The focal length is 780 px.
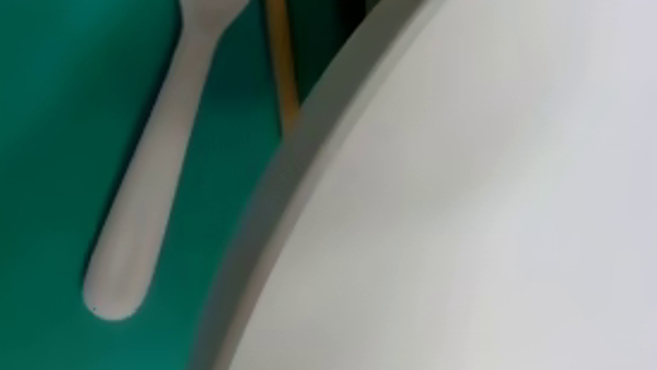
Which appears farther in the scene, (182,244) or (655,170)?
(182,244)

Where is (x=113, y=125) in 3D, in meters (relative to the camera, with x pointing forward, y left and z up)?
(0.253, 0.072, 0.020)

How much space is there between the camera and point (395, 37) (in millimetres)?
84

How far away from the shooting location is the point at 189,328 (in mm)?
281

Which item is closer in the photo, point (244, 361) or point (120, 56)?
point (244, 361)

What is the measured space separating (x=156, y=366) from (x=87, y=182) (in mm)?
75

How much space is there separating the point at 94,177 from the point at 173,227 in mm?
34

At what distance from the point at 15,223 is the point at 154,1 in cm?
8.7

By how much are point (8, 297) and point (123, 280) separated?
4.0cm

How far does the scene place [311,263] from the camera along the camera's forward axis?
0.090 meters

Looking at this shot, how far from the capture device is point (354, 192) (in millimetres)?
92

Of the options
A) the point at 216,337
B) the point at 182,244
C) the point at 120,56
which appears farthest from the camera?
the point at 182,244

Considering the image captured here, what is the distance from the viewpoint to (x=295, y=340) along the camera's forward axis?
0.091m

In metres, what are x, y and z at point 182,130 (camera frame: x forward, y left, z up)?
(0.257, 0.049, 0.018)

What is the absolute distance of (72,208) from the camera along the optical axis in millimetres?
254

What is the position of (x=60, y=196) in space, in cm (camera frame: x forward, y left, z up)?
(25.1, 9.0, -0.4)

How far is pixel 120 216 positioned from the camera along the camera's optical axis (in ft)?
0.833

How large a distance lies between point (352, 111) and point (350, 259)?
0.020 metres

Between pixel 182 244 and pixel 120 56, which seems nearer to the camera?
pixel 120 56

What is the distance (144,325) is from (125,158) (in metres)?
0.063

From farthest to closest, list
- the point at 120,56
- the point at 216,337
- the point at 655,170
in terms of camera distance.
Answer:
the point at 120,56 > the point at 655,170 > the point at 216,337

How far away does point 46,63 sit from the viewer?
0.786 feet

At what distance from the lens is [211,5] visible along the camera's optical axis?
252 millimetres
